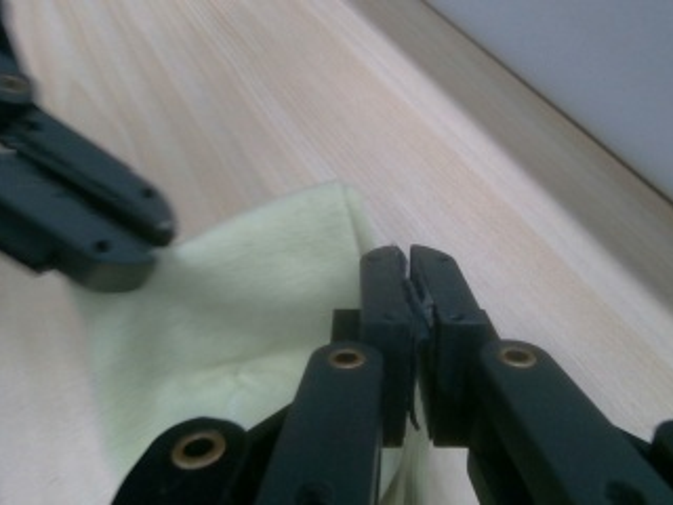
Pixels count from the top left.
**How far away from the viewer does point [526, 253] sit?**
About 6.1 inches.

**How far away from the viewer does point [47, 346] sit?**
About 6.4 inches.

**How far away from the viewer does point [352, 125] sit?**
About 7.7 inches.

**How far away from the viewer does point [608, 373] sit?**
About 5.1 inches.

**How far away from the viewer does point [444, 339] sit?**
About 2.8 inches.

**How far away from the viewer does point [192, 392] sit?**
About 4.7 inches.

